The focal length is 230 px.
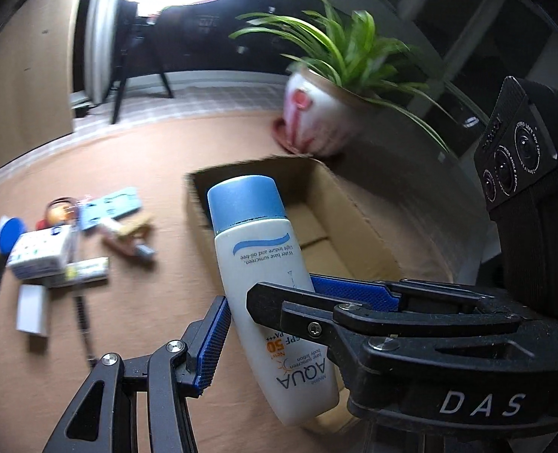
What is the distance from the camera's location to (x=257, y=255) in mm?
117

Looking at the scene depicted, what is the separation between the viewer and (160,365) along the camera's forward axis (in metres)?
0.063

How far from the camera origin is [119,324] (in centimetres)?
16.5

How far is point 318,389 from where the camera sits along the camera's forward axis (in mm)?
103

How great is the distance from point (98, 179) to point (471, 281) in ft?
2.557

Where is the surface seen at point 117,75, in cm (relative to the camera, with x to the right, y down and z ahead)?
(-32.9, -32.1, 31.7)

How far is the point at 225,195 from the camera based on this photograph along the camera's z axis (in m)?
0.128

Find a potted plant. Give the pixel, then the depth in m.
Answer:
(322,108), 0.308 m

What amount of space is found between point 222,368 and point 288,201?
22.4 cm

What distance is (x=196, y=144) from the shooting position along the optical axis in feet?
1.099

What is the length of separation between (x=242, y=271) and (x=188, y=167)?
241 mm

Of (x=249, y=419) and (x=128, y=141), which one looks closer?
(x=249, y=419)

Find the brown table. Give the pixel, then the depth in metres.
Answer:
(126, 165), 0.269 metres

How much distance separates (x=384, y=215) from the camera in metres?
0.402

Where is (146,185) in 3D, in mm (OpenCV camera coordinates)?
(-169, -54, 261)

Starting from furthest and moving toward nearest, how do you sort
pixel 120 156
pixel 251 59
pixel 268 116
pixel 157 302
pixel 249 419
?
pixel 251 59 → pixel 268 116 → pixel 120 156 → pixel 157 302 → pixel 249 419

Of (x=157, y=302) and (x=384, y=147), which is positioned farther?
(x=384, y=147)

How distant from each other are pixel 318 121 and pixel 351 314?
12.74 inches

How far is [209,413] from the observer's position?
14.9cm
